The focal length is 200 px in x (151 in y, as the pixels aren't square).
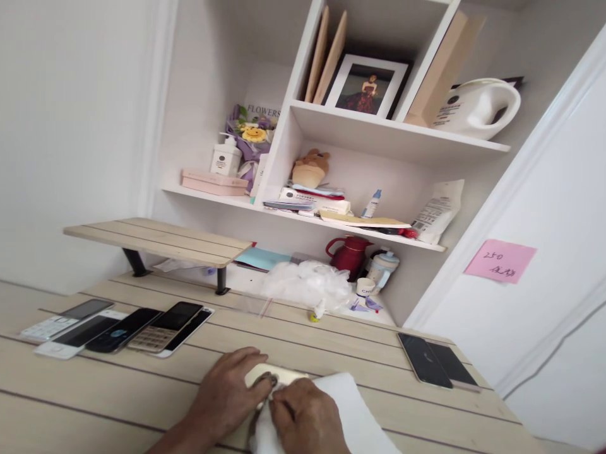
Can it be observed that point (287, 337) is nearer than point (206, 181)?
Yes

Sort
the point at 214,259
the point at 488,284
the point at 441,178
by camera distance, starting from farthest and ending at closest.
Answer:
the point at 441,178 > the point at 488,284 > the point at 214,259

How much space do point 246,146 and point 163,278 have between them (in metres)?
0.642

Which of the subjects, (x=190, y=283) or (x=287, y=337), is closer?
(x=287, y=337)

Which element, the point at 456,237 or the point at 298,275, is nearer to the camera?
the point at 456,237

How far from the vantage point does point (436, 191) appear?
0.640 m

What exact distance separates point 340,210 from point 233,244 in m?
0.421

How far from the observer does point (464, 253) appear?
524 millimetres

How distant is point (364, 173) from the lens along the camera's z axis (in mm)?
829

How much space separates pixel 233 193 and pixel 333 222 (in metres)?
0.363

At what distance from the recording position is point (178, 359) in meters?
0.391

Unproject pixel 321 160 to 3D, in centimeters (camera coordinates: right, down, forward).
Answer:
(7.2, -33.3, 74.0)

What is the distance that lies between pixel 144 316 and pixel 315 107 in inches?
29.32

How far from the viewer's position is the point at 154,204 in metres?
0.597

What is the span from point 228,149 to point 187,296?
2.093 feet

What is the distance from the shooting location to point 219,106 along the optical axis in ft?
2.168

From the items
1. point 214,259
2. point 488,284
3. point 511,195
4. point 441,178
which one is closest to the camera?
point 214,259

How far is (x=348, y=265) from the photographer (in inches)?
32.18

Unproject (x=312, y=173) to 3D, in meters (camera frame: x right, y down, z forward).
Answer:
(0.035, -0.265, 0.736)

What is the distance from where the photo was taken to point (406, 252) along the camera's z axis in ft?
2.613

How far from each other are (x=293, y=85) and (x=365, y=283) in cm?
84.3

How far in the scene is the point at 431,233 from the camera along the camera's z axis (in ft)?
1.844

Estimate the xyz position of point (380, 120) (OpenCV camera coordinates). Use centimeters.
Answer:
(18.5, -33.7, 45.9)
